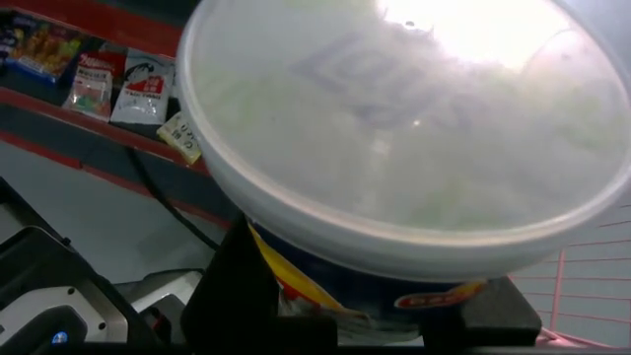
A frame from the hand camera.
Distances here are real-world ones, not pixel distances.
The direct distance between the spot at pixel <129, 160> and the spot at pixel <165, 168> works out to 13.9 cm.
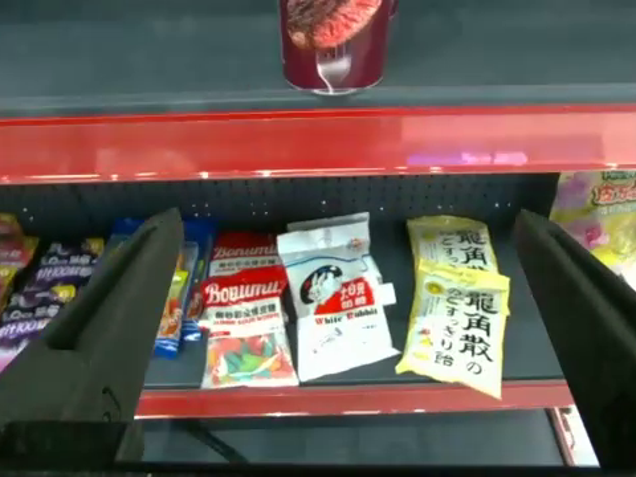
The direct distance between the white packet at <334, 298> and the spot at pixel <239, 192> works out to 23.6 cm.
